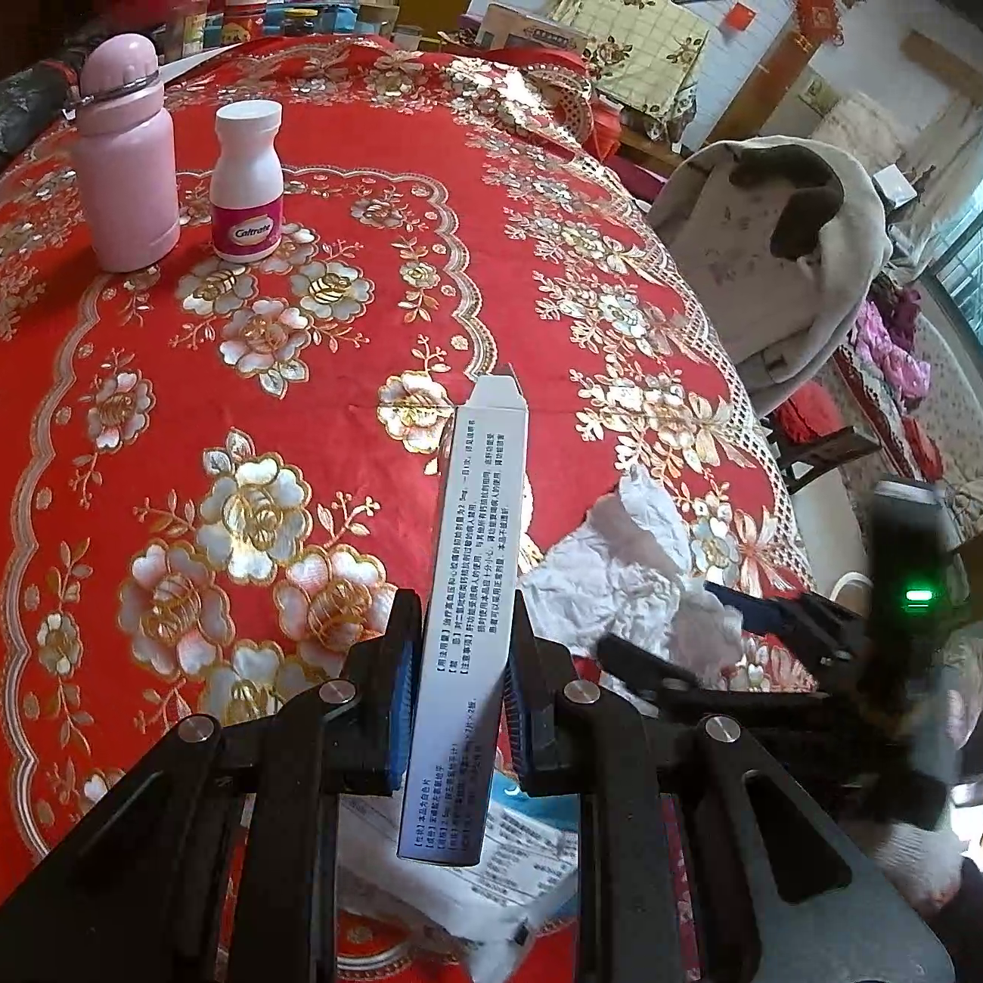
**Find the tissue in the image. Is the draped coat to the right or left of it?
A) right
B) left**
A

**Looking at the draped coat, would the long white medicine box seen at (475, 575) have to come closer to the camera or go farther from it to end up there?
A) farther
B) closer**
A

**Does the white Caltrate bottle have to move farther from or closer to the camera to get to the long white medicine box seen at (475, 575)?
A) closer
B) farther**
A

